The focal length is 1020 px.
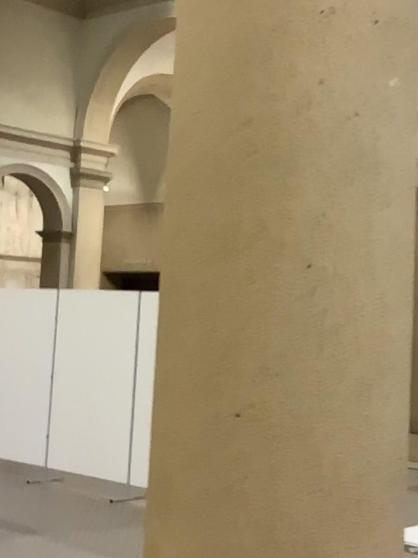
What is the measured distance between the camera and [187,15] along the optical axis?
2.06 m

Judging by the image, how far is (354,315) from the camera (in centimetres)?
192

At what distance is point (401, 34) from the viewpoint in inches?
79.6

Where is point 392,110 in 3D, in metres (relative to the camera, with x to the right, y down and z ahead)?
(0.36, -0.33, 2.00)

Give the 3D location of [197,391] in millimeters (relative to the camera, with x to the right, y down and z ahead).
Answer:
(-22, 214, 1945)

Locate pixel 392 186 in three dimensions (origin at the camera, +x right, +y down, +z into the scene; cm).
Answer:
(36, -18, 199)

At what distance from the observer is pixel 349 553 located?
1907 millimetres

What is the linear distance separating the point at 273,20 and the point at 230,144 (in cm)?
25

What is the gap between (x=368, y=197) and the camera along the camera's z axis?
76.8 inches

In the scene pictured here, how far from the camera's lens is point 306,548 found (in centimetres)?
187

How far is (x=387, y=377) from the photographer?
78.2 inches

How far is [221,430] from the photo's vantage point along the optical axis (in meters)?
1.92

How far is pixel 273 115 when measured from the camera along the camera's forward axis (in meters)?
1.91
